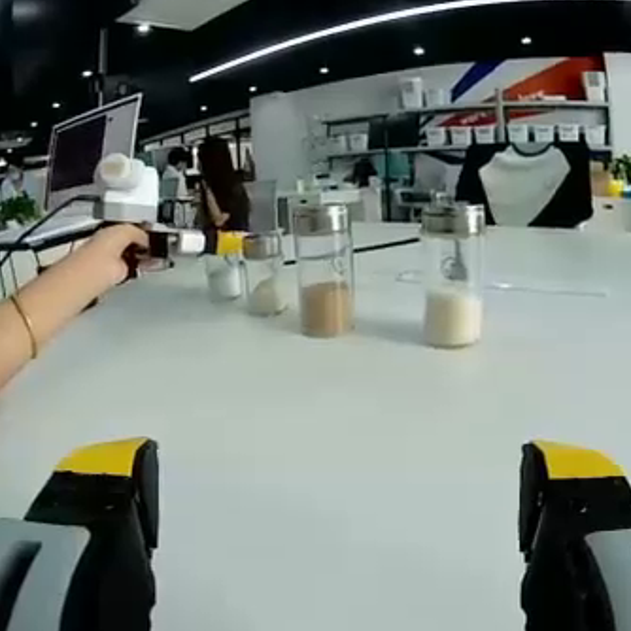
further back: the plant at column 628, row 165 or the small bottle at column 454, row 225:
The plant.
